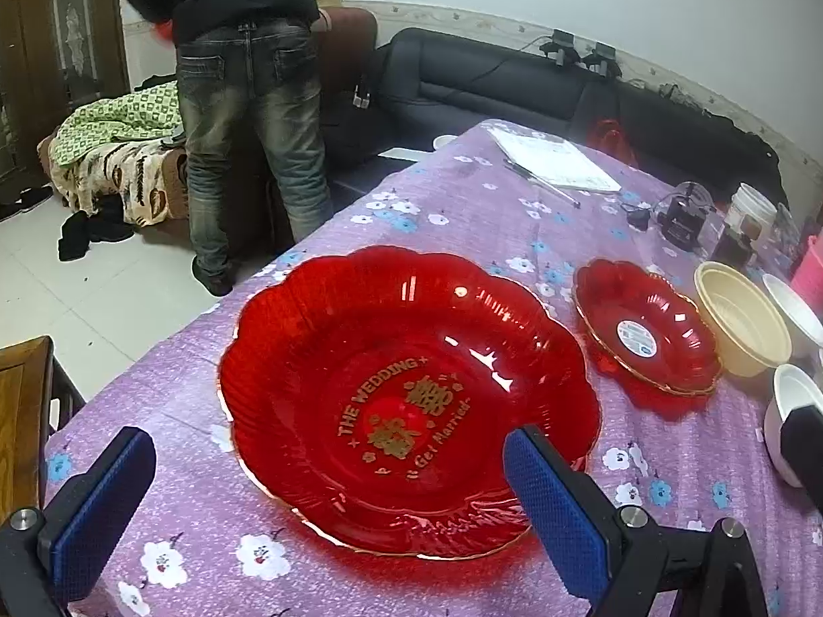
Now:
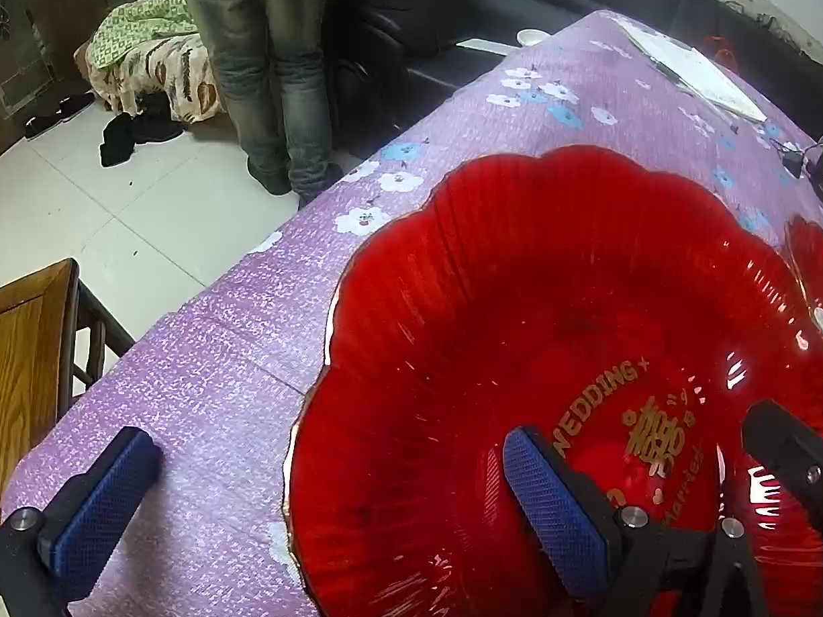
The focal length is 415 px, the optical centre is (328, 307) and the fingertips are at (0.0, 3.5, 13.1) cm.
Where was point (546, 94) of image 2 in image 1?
[394, 210]
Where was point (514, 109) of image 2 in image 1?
[366, 224]
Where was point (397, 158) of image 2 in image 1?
[286, 262]
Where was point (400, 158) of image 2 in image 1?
[287, 262]
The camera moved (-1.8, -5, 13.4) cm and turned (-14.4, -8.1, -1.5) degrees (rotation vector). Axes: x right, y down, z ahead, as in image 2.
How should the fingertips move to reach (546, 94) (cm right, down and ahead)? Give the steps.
Same point in image 1: (394, 210)
Lens distortion: too large to triangulate
Depth by eye ≈ 21.5 cm
Right of the camera ≈ 14.1 cm
Down from the camera ≈ -13.8 cm
From the fingertips = (right, down, depth) - fingertips = (14.1, -13.8, 21.5) - (0.0, 3.5, 13.1) = (14.1, -17.3, 8.4) cm
Between the fingers? no
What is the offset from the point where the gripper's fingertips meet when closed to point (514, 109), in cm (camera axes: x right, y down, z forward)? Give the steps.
Same point in image 1: (366, 224)
Lens distortion: too large to triangulate
Depth by eye ≈ 20.4 cm
Right of the camera ≈ 10.8 cm
Down from the camera ≈ -11.6 cm
From the fingertips = (right, down, depth) - fingertips = (10.8, -11.6, 20.4) - (0.0, 3.5, 13.1) = (10.8, -15.1, 7.3) cm
Between the fingers? no
